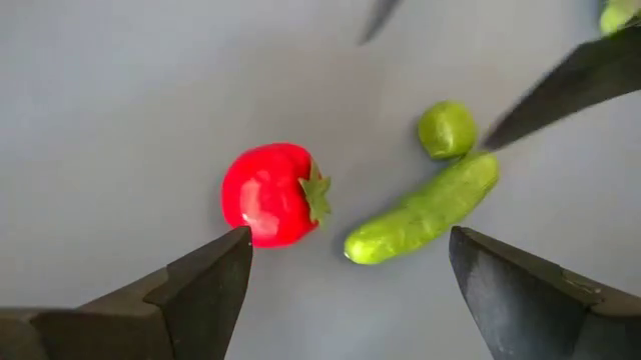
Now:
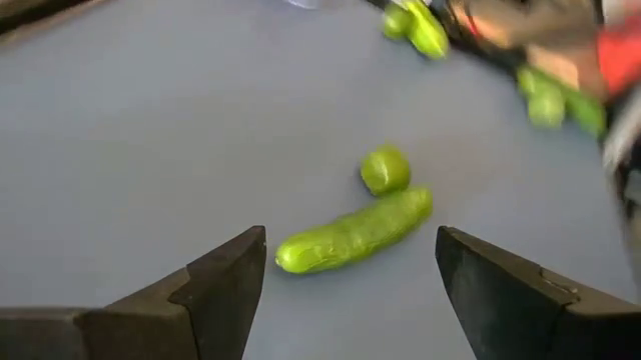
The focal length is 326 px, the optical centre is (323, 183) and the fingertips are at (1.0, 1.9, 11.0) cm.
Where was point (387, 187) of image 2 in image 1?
[450, 153]
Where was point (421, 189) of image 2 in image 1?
[488, 156]
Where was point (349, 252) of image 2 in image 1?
[419, 242]
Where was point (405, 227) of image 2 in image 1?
[473, 205]
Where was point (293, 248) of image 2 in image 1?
[365, 244]
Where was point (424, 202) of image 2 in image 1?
[492, 175]
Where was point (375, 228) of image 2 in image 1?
[445, 212]
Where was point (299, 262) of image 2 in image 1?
[371, 256]
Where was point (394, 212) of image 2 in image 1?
[462, 190]
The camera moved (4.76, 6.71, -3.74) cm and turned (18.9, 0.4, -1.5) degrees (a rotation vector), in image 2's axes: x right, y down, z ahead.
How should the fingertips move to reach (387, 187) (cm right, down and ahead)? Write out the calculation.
In image 1: (450, 153)
Lens distortion: small
Without the rotation = (450, 153) rotated by (-18.9, -0.4, 1.5) degrees = (450, 265)
Parallax in y = 265 - 187 = 78 px
Pixels from centre = 265 - 183 = 82 px
Depth = (focal length * move down - pixels from centre * move ahead) / parallax = (326 * 6.71 - 82 * (-3.74)) / 78 = (2187.46 - (-306.68)) / 78 = 2494.14 / 78 = 32.0 cm
Right of the camera = (x - centre x) * depth / focal length = (387 - 323) * 32.0 / 326 = 6.3 cm
Down from the camera = (y - centre y) * depth / focal length = (187 - 183) * 32.0 / 326 = 0.4 cm
From the fingertips = (right, down, depth) - fingertips = (6.3, 0.4, 32.0) - (1.0, 1.9, 11.0) = (5.3, -1.5, 21.0) cm
Is that point where the fingertips would close? no
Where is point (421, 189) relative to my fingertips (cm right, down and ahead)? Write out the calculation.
In image 1: (488, 156)
Lens distortion: small
Without the rotation = (488, 156) rotated by (-18.9, -0.4, 1.5) degrees = (489, 270)
Parallax in y = 270 - 189 = 81 px
Pixels from centre = 270 - 183 = 87 px
Depth = (focal length * move down - pixels from centre * move ahead) / parallax = (326 * 6.71 - 87 * (-3.74)) / 81 = (2187.46 - (-325.38)) / 81 = 2512.84 / 81 = 31.0 cm
Right of the camera = (x - centre x) * depth / focal length = (421 - 323) * 31.0 / 326 = 9.3 cm
Down from the camera = (y - centre y) * depth / focal length = (189 - 183) * 31.0 / 326 = 0.6 cm
From the fingertips = (right, down, depth) - fingertips = (9.3, 0.6, 31.0) - (1.0, 1.9, 11.0) = (8.3, -1.3, 20.0) cm
Is that point where the fingertips would close? no
